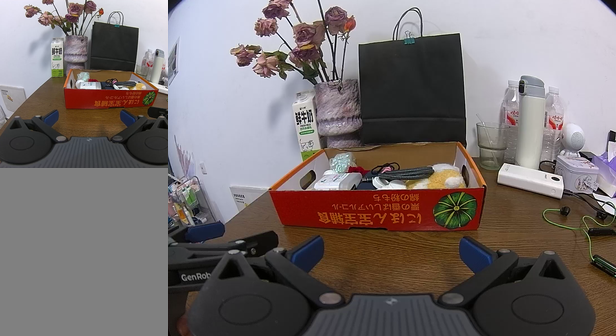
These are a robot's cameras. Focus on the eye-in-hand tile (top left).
> Camera-wise, pixel (x=124, y=119) or the black paper bag near (x=114, y=46), which is closer? Tell me briefly.
Pretty sure it's pixel (x=124, y=119).
> Camera-wise, pixel (x=33, y=87) or the milk carton near (x=57, y=58), which is closer? Tell me briefly.
Pretty sure it's the milk carton near (x=57, y=58).
> Camera-wise, pixel (x=47, y=147) or pixel (x=61, y=24), which is closer? Tell me briefly.
Pretty sure it's pixel (x=47, y=147).
> Camera-wise, pixel (x=13, y=68) or pixel (x=108, y=135), which is closer? Tell me briefly.
Pretty sure it's pixel (x=108, y=135).
> Along the viewing direction, how far away is pixel (x=94, y=97) in centimetres? Tell me briefly.
I'd say 26.9 cm.
> Length of the straight line joining pixel (x=94, y=97) and the milk carton near (x=57, y=58) in centimetres? Tell me briefly.
~36.7 cm
> Find the distance between the black paper bag near (x=114, y=46) and pixel (x=124, y=119). (Unit: centimetres) Tell me briefly.
Somewhere around 43.8 cm.
